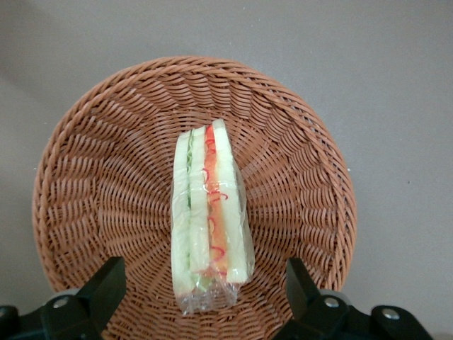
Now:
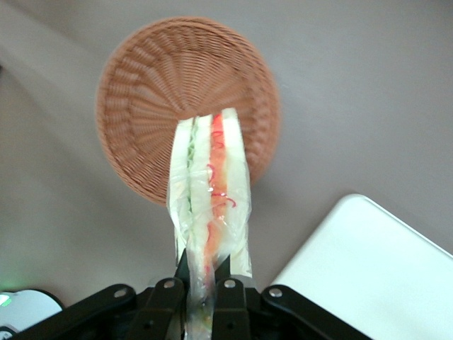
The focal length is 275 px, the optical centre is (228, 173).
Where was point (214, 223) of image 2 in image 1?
moved
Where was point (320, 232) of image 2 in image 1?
out of view
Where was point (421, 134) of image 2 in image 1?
out of view
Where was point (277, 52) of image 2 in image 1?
[338, 116]
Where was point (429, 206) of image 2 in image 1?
out of view
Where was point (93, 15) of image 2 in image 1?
[47, 45]
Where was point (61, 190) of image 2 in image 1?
out of view
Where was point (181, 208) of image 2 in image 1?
moved
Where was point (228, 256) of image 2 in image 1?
moved
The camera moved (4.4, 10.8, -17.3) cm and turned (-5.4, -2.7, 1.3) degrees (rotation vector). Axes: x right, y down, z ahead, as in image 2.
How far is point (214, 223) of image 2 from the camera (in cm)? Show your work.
In image 1: it moved, so can't triangulate
Depth by eye ≈ 14.0 cm
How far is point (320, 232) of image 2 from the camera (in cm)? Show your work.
In image 1: out of view, so can't triangulate
Depth by eye ≈ 48.8 cm
